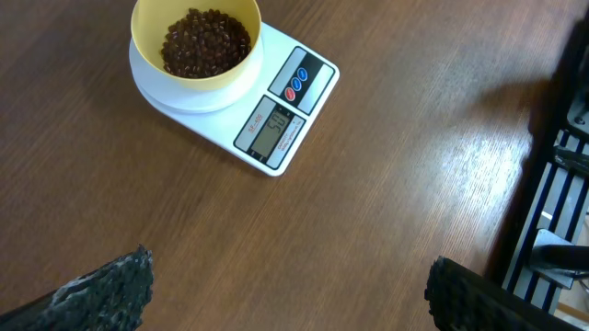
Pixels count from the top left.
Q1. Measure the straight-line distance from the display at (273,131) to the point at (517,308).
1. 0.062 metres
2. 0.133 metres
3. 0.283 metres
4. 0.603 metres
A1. 3. 0.283 metres

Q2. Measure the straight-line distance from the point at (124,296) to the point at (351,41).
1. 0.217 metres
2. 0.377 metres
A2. 2. 0.377 metres

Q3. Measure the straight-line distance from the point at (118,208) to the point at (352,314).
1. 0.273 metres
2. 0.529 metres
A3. 1. 0.273 metres

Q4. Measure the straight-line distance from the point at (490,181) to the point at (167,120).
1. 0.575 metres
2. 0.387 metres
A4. 2. 0.387 metres

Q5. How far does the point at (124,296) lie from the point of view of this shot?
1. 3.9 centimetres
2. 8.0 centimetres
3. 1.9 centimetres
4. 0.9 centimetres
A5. 2. 8.0 centimetres

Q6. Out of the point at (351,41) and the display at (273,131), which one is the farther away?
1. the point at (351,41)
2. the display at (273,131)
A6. 1. the point at (351,41)

